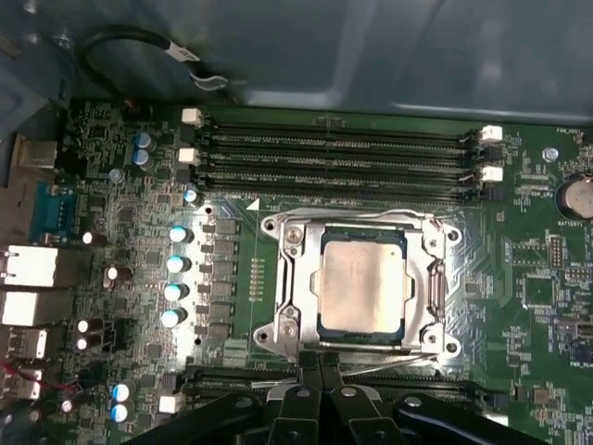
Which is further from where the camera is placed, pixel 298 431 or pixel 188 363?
pixel 188 363

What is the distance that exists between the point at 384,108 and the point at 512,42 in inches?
2.65

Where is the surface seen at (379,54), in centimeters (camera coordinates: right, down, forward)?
(3.4, -7.0, 14.7)

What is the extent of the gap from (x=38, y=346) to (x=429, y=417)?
0.168 m

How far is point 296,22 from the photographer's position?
0.134 metres

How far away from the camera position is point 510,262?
187mm

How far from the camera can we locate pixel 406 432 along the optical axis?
0.103 metres

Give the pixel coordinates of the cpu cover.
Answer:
(305, 279)

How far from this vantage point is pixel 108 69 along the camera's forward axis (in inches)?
6.48

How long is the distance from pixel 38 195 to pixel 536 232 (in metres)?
0.252

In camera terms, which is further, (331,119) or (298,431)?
(331,119)

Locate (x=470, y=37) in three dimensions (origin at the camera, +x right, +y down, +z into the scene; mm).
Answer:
(64, -69, 133)

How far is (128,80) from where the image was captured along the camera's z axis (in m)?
0.174

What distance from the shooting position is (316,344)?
177 mm

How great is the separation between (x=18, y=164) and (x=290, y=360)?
0.155 m

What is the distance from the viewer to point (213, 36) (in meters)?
0.145

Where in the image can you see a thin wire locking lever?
(379, 367)

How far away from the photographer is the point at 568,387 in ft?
0.593
